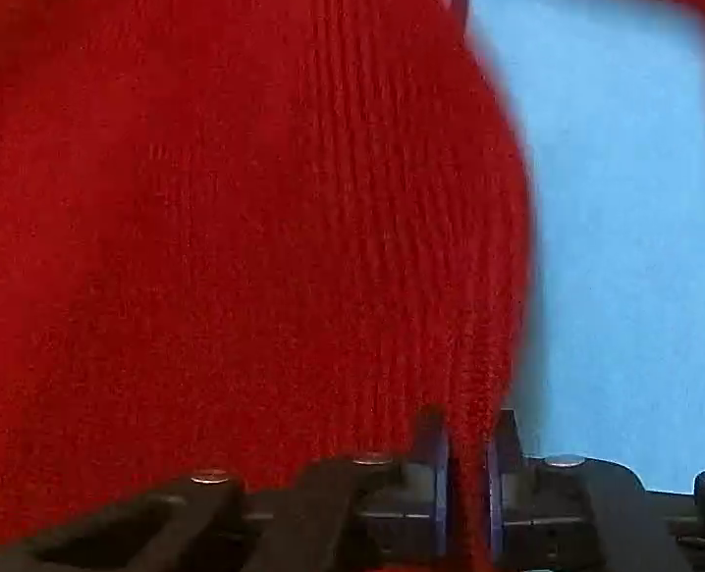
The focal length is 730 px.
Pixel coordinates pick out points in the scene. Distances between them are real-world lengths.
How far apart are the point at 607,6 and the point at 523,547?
0.889ft

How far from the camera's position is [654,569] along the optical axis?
0.065 metres

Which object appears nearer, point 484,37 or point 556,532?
point 556,532

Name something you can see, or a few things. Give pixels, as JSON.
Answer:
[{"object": "sweater", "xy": [164, 204]}]

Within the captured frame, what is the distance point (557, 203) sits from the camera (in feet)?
0.789

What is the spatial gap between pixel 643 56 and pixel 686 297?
115mm

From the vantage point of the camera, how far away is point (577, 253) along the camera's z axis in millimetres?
228

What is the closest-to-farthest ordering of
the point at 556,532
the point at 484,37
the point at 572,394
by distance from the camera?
the point at 556,532
the point at 572,394
the point at 484,37

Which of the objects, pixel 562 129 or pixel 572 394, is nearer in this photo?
pixel 572 394

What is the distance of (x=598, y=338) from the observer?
0.210m

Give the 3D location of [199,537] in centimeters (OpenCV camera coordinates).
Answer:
(-1.8, 2.8, 7.9)

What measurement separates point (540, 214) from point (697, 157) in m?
0.061

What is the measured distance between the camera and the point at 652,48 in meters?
0.269

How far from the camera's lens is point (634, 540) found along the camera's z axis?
0.071 metres

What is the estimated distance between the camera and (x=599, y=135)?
25.2 centimetres

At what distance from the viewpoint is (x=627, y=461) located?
187 mm

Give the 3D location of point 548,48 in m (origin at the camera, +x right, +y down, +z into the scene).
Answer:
(0.079, -0.098, 0.285)

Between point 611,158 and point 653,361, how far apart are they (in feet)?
0.267
